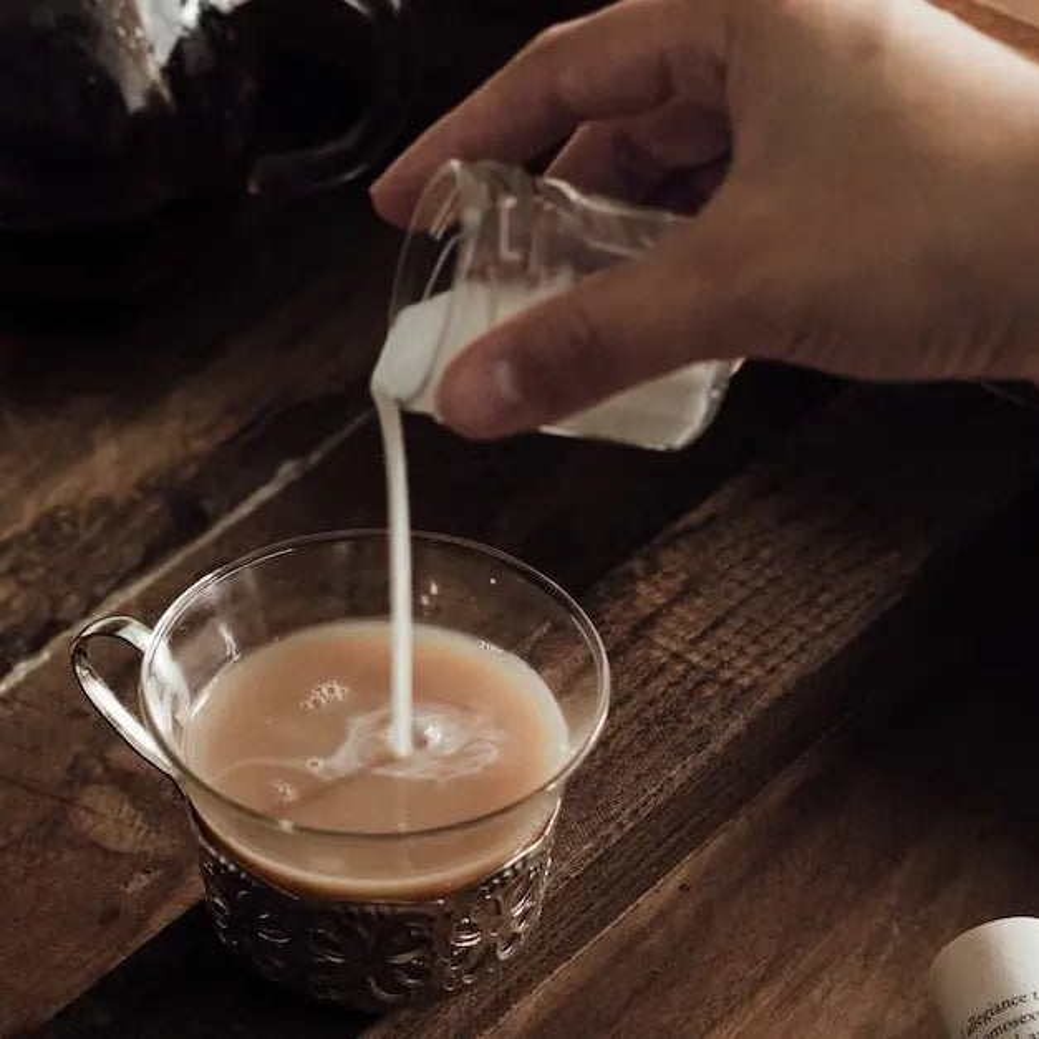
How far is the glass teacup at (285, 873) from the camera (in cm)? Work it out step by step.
Edges: (75, 675), (612, 678)
Real size ≈ 10.5 cm
Size in pixels = sqrt((612 - 75)^2 + (678 - 675)^2) = 537 px
Focal length ≈ 2680 px
Distance = focal length * real size / size in pixels = 2680 * 10.5 / 537 = 52.4 cm
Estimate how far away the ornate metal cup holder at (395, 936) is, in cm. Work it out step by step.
Edges: (204, 895), (543, 902)
Real size ≈ 6.5 cm
Size in pixels = sqrt((543 - 204)^2 + (902 - 895)^2) = 339 px
Distance = focal length * real size / size in pixels = 2680 * 6.5 / 339 = 51.4 cm
